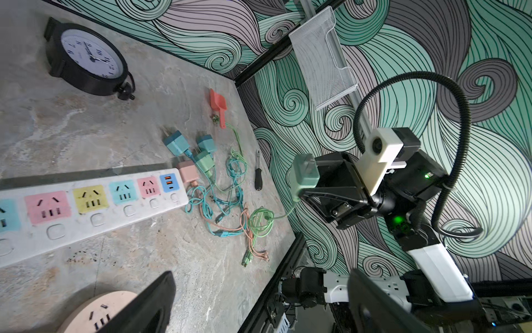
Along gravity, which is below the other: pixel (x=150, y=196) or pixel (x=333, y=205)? pixel (x=150, y=196)
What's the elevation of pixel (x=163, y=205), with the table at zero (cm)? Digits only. 3.1
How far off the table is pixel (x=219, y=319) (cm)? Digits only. 0.0
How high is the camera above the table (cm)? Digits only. 37.1
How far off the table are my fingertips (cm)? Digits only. 30.7
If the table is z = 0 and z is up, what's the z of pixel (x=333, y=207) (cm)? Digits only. 30.8
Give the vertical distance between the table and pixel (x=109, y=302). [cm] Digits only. 2.9
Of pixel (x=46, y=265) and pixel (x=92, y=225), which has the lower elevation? pixel (x=46, y=265)
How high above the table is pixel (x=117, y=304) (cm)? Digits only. 2.9
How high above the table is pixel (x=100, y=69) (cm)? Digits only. 3.2
